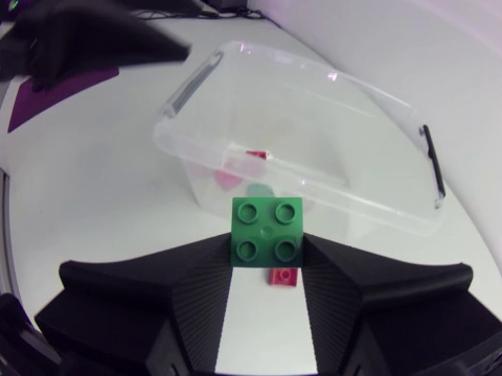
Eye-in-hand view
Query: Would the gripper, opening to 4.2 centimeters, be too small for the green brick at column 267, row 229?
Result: no
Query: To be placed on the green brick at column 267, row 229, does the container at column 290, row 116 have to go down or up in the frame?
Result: down
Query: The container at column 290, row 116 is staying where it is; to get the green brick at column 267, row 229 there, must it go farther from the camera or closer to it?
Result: farther
